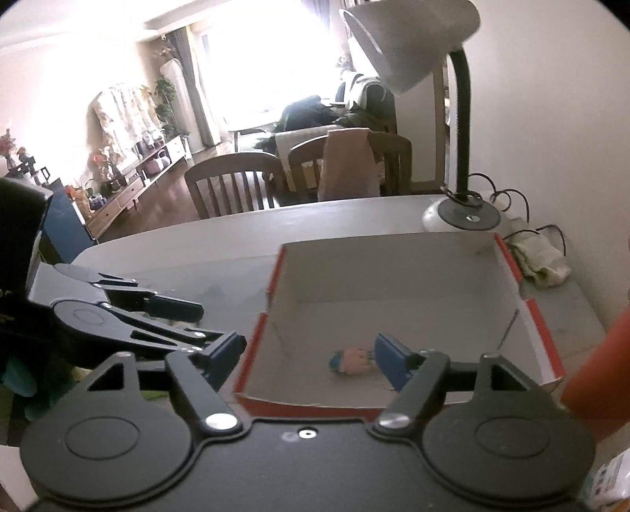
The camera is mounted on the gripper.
estimated depth of the point at column 240, row 44 = 332.6 centimeters.
camera range to the point at column 308, row 171 = 110.6 centimeters.
the point at column 439, row 223-the point at column 345, row 300 closer to camera = The point at column 345, row 300.
